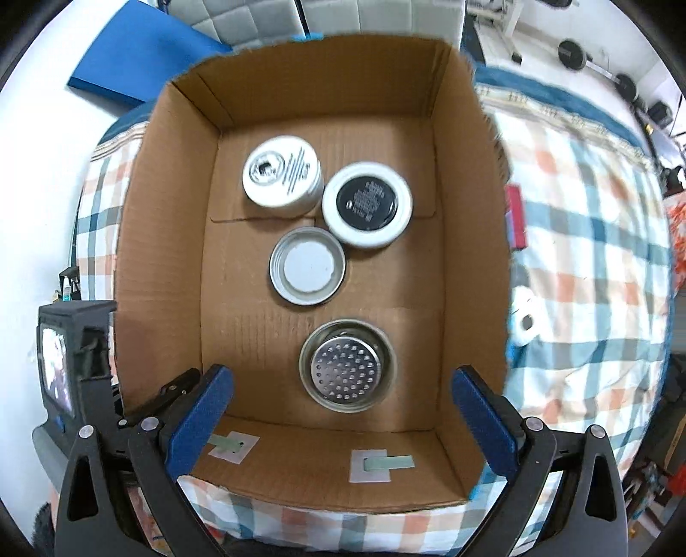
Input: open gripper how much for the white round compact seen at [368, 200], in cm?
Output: About 7.2 cm
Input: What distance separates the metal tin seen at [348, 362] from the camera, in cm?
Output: About 17.0 cm
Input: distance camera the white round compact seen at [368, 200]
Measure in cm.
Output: About 20.2 cm
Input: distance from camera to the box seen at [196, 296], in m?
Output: About 0.239 m
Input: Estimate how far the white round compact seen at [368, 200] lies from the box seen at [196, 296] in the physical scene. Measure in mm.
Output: About 187 mm
